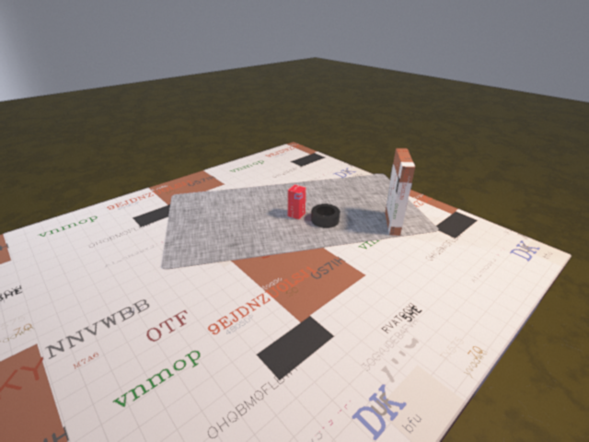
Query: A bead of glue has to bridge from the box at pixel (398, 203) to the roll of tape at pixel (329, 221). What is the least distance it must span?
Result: 8.0 cm
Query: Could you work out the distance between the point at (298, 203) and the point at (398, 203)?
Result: 16.1 cm
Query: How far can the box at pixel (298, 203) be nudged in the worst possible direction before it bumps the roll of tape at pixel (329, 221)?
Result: 1.5 cm
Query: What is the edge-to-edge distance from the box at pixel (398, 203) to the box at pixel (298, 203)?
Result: 14.0 cm
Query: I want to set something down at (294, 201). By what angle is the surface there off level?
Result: 90 degrees
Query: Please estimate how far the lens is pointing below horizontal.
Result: 33 degrees
